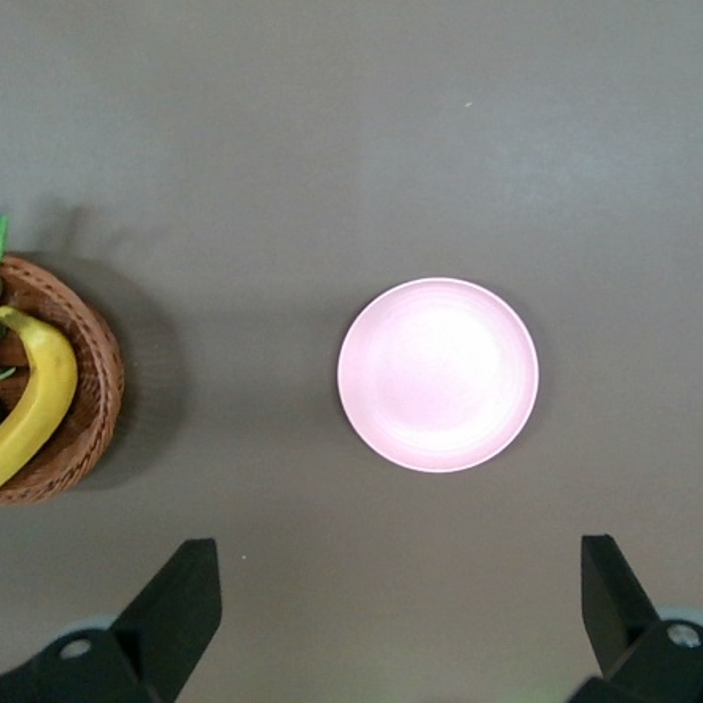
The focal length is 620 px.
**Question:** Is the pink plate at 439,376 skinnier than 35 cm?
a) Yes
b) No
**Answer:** a

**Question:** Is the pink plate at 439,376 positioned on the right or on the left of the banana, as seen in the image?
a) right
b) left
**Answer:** a

